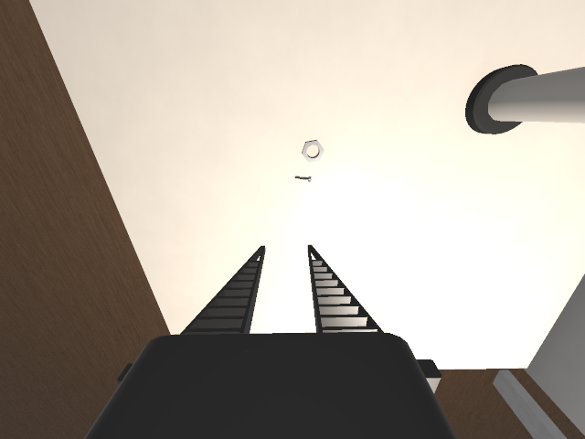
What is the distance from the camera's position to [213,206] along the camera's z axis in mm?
412

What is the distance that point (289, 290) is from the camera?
0.493m

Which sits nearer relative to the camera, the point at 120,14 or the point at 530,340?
the point at 120,14

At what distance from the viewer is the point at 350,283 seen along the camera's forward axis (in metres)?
0.482

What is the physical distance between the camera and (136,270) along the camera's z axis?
1.533 meters

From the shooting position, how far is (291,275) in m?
0.476

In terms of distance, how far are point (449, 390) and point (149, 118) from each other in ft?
9.819

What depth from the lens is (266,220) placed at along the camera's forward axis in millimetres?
422

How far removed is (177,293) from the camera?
50.4 cm

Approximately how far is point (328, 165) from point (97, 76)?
384 millimetres

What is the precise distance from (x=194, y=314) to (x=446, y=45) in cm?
70.1

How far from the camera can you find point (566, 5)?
284 millimetres

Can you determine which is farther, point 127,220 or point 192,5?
point 127,220

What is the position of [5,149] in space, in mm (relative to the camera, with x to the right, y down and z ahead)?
(-1605, -392, 1206)

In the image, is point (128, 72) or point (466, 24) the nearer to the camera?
point (466, 24)

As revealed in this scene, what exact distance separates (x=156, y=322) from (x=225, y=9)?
2093mm

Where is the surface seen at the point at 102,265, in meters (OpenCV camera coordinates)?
(-1.341, 0.326, 1.524)
